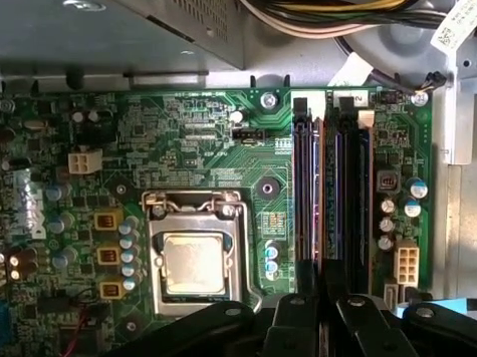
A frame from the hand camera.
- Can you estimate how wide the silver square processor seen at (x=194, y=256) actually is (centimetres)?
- about 3.0 cm
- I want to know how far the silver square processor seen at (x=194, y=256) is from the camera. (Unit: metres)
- about 0.200 m
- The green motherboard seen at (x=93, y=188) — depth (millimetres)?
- about 202 mm
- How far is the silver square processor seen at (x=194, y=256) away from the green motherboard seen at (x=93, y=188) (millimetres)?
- about 62 mm
